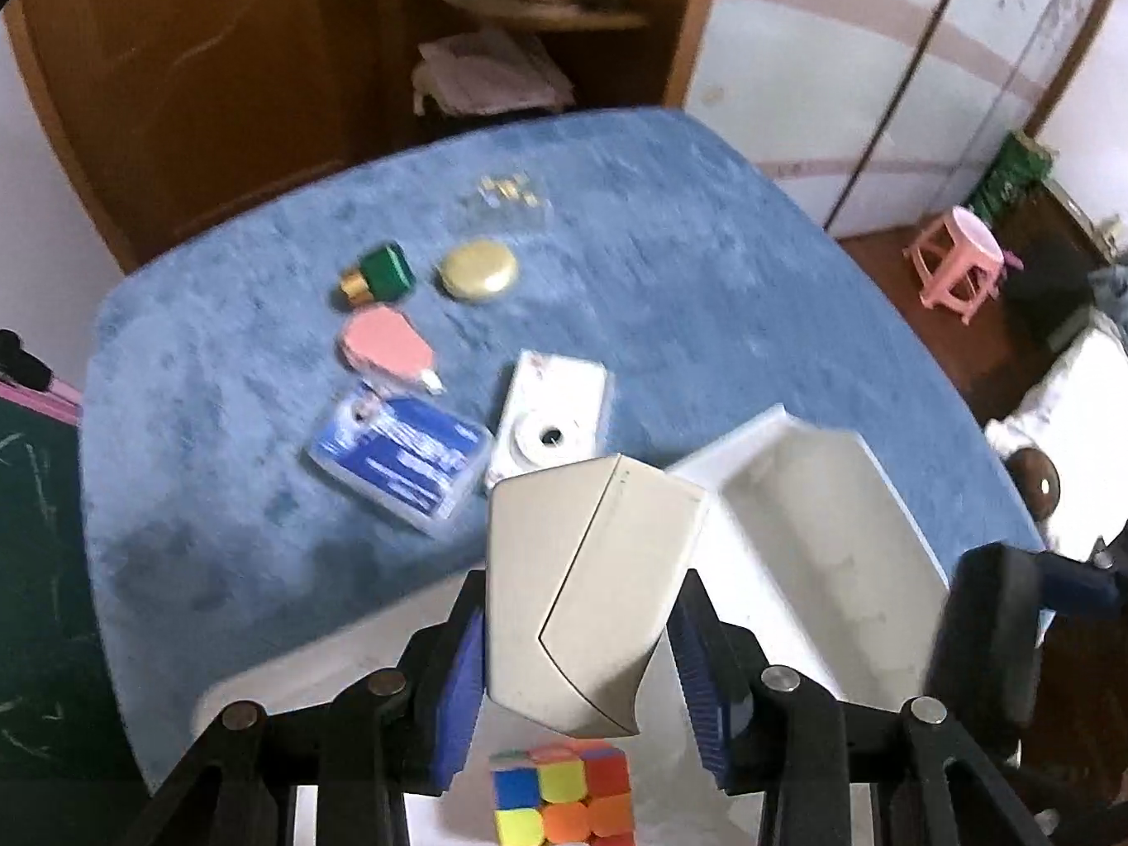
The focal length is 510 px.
Input: In 'the blue-white pack is ___ the camera than the colourful cube located at <561, 798>', which phrase, farther from or closer to, would make the sentence right?
Output: Farther from
Input: Would the blue-white pack need a longer hook than the colourful cube located at <561, 798> to pull it in to the camera?
Output: Yes
